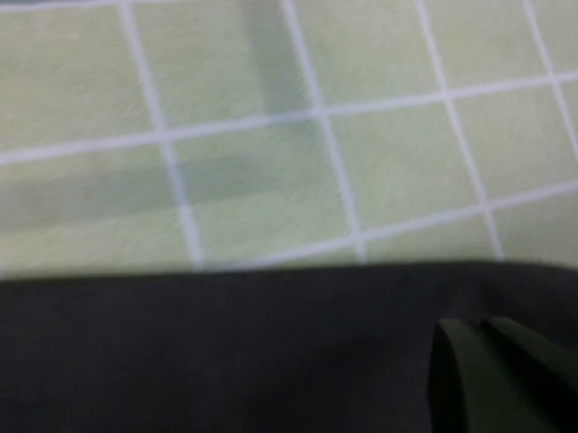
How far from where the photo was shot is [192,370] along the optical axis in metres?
0.132

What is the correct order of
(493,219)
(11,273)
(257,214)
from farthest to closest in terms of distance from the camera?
(493,219) → (257,214) → (11,273)

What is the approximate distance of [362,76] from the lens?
0.165 m

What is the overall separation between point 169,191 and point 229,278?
27 mm

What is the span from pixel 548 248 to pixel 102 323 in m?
0.138

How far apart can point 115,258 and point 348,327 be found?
0.210 feet

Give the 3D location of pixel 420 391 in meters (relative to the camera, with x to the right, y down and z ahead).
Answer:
(0.036, 0.048, 0.150)

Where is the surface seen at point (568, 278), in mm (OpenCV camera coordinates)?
(88, 20, 176)

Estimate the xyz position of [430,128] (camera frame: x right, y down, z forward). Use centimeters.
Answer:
(4.3, -2.7, 17.0)

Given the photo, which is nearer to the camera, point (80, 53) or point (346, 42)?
point (80, 53)

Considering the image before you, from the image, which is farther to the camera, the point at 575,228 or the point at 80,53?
the point at 575,228

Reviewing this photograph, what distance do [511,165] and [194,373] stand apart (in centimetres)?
11.9

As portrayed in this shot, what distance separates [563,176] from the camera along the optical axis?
0.609 feet

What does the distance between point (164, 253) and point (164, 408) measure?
0.121 feet

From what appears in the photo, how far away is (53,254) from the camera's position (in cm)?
12.5

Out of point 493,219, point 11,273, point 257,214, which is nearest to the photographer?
point 11,273

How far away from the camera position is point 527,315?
0.171 meters

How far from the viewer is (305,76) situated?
15.8cm

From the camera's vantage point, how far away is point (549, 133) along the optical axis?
18.7 cm

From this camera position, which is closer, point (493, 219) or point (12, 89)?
point (12, 89)

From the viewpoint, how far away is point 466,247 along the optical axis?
0.167 m

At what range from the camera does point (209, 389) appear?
0.435ft

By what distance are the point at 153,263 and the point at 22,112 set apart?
0.155 feet
